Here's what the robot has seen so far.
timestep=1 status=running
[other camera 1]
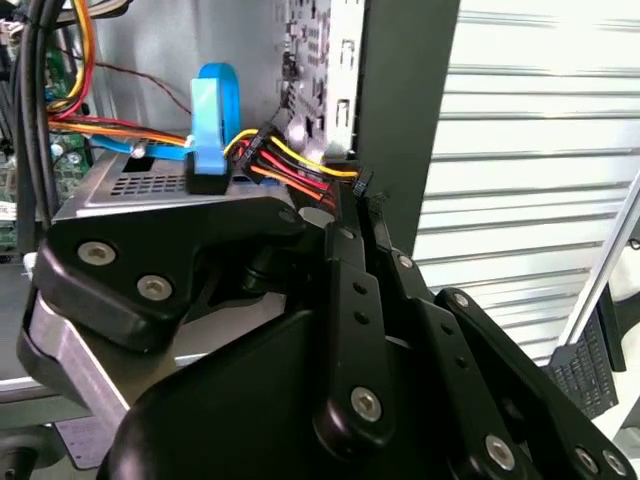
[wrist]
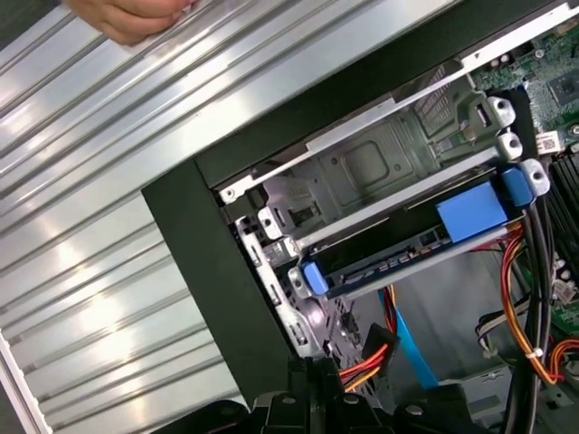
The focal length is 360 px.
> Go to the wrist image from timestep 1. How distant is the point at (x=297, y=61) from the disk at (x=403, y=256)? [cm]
approx 22.9 cm
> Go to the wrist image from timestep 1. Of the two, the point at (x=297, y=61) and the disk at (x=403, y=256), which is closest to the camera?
It looks like the disk at (x=403, y=256) is nearer.
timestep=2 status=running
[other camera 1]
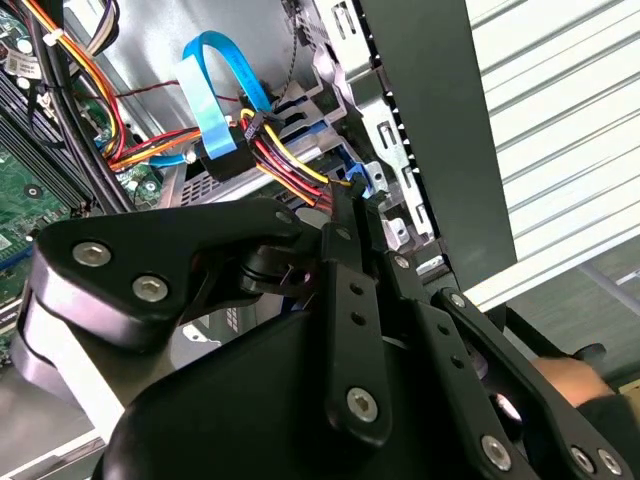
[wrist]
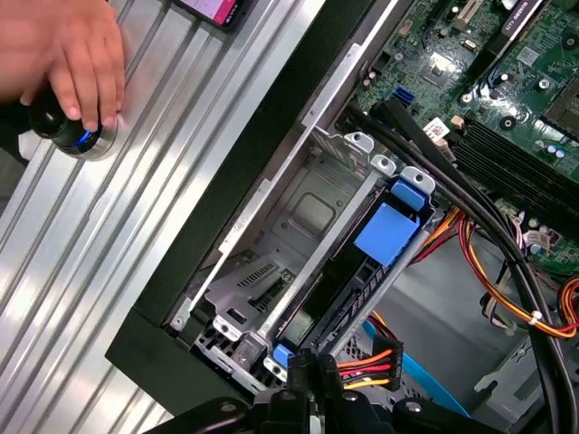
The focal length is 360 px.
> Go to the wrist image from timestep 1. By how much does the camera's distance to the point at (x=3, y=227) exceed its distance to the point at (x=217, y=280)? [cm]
About 24.0 cm.
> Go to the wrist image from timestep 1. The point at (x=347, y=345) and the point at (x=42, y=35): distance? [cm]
About 44.2 cm apart.
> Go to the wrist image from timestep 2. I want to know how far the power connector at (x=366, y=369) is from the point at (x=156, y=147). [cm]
approx 30.6 cm
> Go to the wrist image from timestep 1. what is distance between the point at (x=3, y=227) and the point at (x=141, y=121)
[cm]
roughly 22.5 cm
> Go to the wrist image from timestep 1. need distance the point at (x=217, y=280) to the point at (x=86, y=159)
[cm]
Roughly 29.6 cm in a straight line.
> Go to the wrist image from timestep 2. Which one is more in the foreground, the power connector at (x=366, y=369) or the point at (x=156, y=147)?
It's the power connector at (x=366, y=369).
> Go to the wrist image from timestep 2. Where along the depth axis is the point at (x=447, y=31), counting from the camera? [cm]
Close to 29.2 cm.
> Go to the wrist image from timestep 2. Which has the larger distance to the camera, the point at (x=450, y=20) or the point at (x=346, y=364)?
The point at (x=450, y=20) lies farther out.
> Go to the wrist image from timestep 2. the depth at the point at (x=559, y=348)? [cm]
21.7 cm, roughly.
